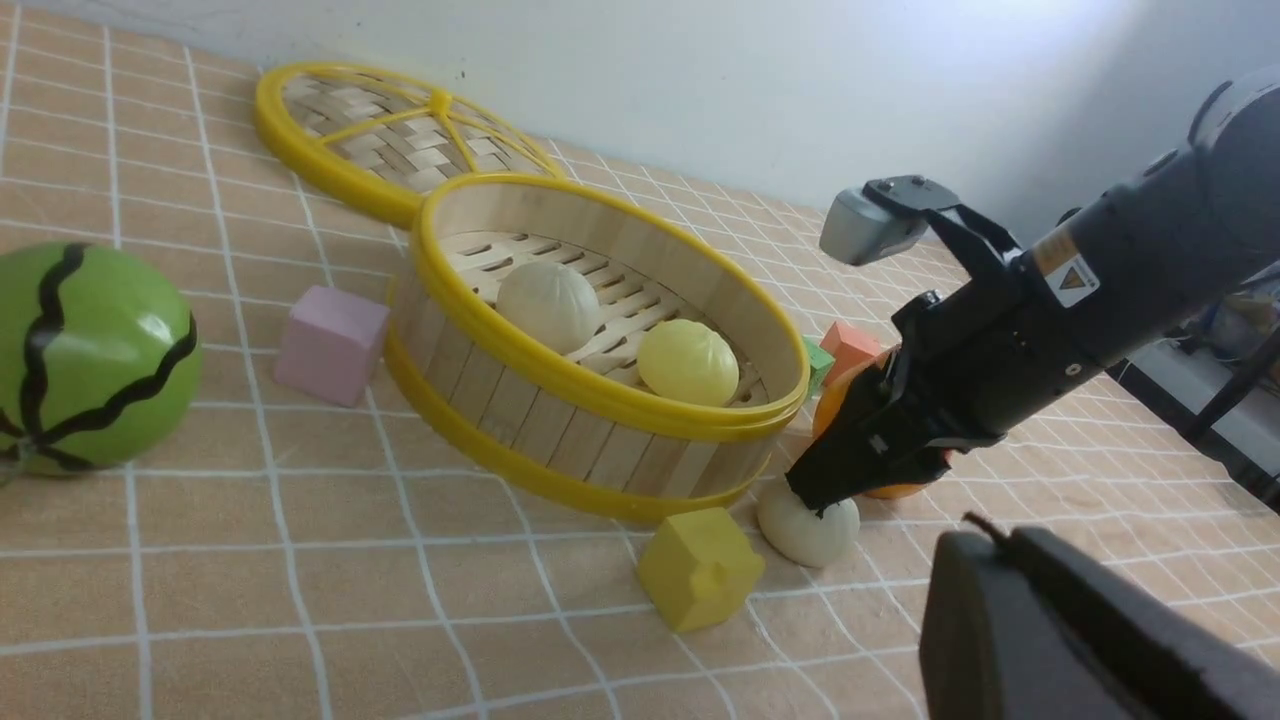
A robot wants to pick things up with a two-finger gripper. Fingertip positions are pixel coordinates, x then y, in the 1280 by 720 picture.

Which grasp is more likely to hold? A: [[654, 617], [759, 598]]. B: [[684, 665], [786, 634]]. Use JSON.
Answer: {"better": "A", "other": "misses"}

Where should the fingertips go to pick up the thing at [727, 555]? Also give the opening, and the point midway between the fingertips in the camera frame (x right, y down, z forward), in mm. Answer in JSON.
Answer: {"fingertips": [[636, 593], [763, 610]], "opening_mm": 63, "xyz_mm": [24, 98, 383]}

